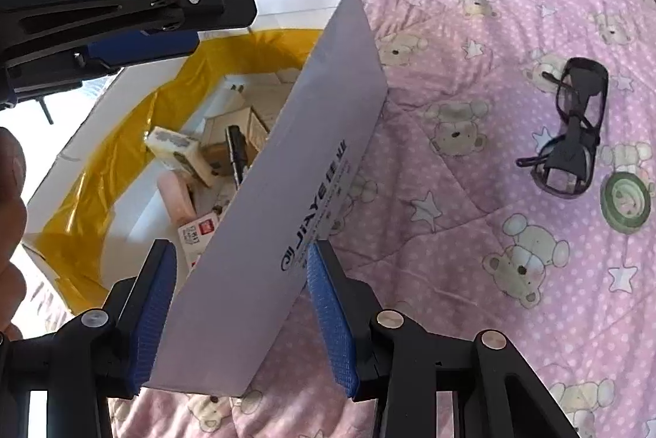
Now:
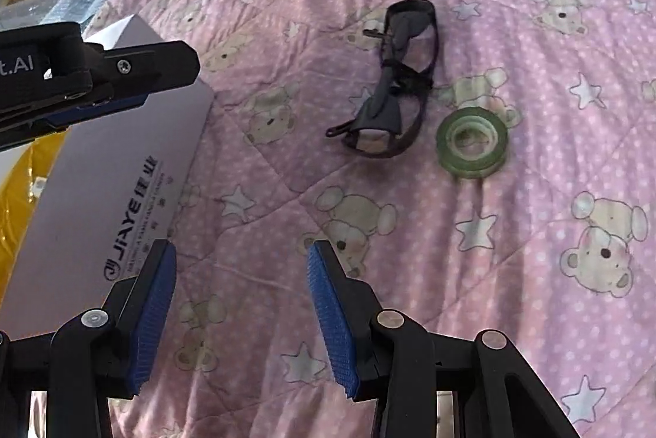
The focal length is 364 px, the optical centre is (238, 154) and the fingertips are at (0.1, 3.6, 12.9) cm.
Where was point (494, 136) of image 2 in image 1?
[641, 202]
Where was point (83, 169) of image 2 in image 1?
[284, 141]
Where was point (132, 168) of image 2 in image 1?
[329, 149]
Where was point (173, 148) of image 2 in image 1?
[357, 136]
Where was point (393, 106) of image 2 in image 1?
[581, 155]
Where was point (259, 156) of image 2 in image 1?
[444, 167]
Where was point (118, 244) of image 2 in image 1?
[301, 231]
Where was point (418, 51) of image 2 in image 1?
[590, 109]
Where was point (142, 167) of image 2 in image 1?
[336, 151]
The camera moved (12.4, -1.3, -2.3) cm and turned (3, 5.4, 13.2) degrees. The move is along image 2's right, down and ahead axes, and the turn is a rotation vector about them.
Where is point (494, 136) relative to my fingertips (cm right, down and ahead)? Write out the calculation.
Match in image 1: (641, 202)
Lens distortion: too large to triangulate
Depth ≈ 18.2 cm
Right of the camera ≈ 15.7 cm
Down from the camera ≈ -1.1 cm
Offset = (right, down, depth) − fingertips = (15.7, -1.1, 18.2) − (0.1, 3.6, 12.9) = (15.6, -4.7, 5.3) cm
Between the fingers? no
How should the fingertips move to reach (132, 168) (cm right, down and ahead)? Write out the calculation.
Match in image 1: (329, 149)
Lens distortion: small
With the camera's turn undone = (329, 149) rotated by (-3, -5.4, -13.2) degrees = (292, 151)
Shift in x = 292 − 132 = 160 px
Pixels from centre = 292 − 238 = 54 px
Depth = (focal length × move right − pixels from centre × move ahead) / shift = (364 × 12.4 − 54 × (-2.3)) / 160 = (4513.6 − (-124.2)) / 160 = 4637.8 / 160 = 29.0 cm
Right of the camera ≈ -8.7 cm
Down from the camera ≈ 1.2 cm
Offset = (right, down, depth) − fingertips = (-8.7, 1.2, 29.0) − (0.1, 3.6, 12.9) = (-8.8, -2.4, 16.1) cm
Between the fingers? no
